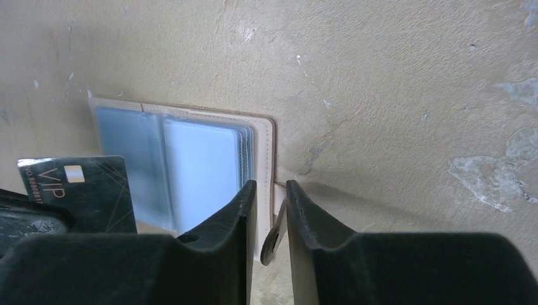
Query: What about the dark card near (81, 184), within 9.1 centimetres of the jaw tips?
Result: No.
